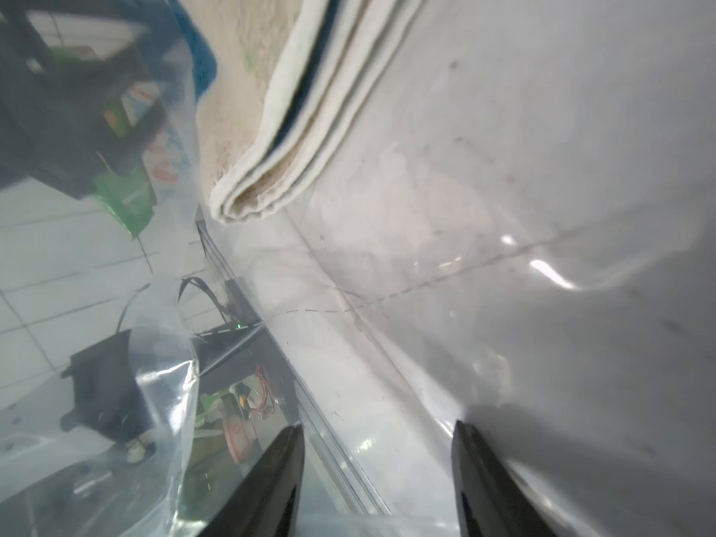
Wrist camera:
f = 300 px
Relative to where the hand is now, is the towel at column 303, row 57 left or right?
left
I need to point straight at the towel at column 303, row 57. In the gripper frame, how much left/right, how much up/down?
left 2.0 cm and up 9.8 cm
